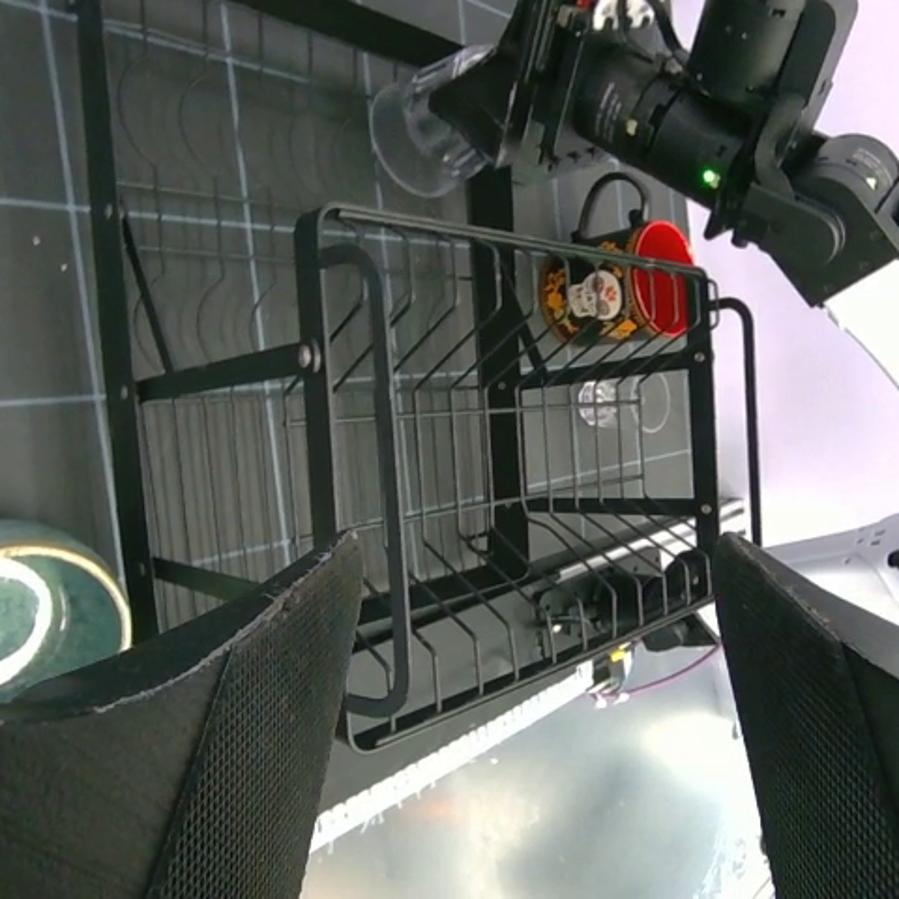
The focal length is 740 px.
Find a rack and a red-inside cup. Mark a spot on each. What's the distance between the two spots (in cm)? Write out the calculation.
Rack: pixel (328, 366), depth ≈ 26.1 cm
Red-inside cup: pixel (669, 300), depth ≈ 65.9 cm
Offset across the image ≈ 21.3 cm
Depth offset = 65.9 - 26.1 = 39.8 cm
Total distance = √(offset across the image² + depth offset²) = √(21.3² + 39.8²) = 45.1 cm
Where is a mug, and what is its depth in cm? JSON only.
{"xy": [594, 300], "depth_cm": 66.1}
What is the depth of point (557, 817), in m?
0.718
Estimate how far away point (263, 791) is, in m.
0.092
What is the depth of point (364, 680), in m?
0.556
